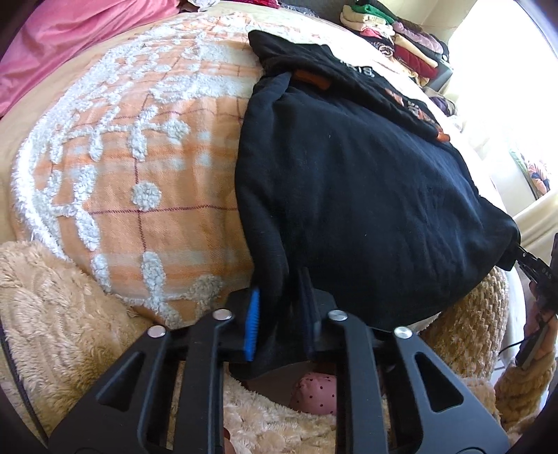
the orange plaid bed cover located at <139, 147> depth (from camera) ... 112 mm
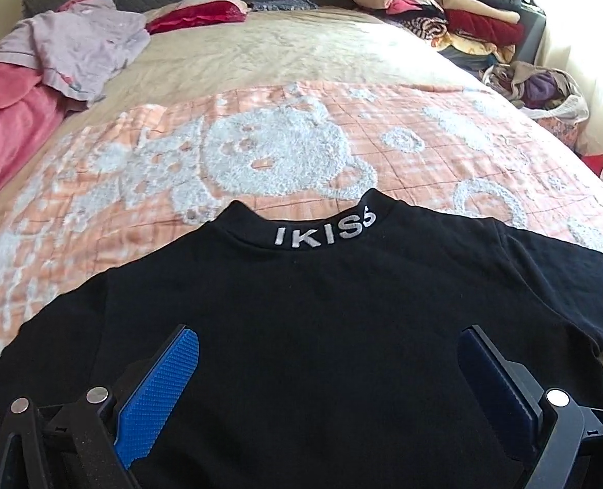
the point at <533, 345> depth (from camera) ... 192 mm
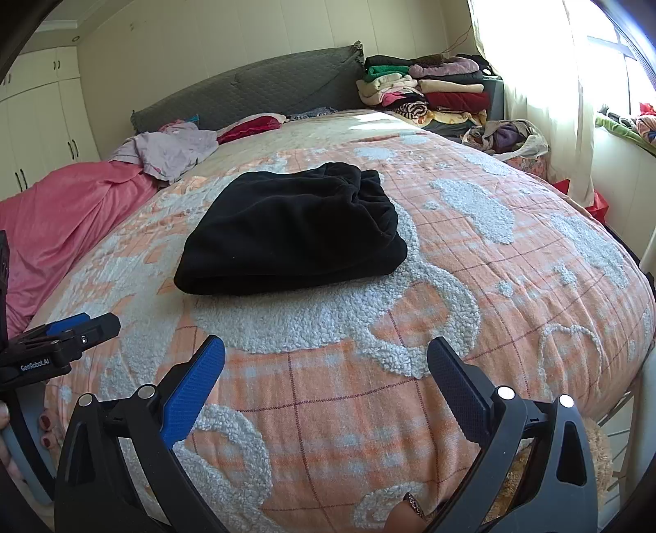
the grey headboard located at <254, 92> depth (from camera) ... 1636 mm
